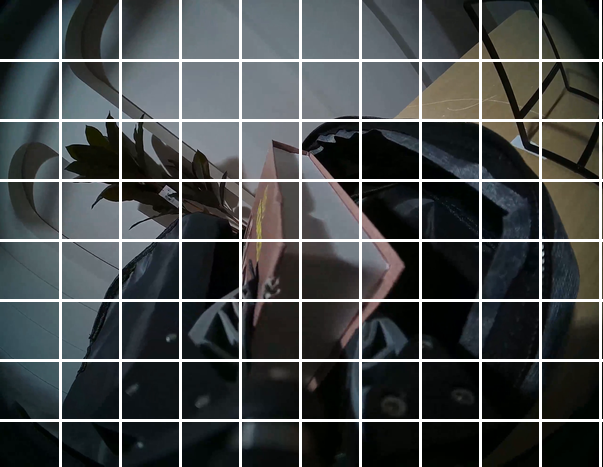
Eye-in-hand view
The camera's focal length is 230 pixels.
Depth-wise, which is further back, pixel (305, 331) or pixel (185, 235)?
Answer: Pixel (185, 235) is further.
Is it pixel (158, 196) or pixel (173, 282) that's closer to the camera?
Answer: Pixel (173, 282) is closer.
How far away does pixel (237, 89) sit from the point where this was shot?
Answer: I'd say 1.288 metres.
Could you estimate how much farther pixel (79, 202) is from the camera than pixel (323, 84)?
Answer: by 0.286 metres
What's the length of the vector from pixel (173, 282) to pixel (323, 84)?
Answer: That's roughly 1.334 metres.
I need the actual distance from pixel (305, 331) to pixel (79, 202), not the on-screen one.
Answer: Straight line: 2.161 metres.
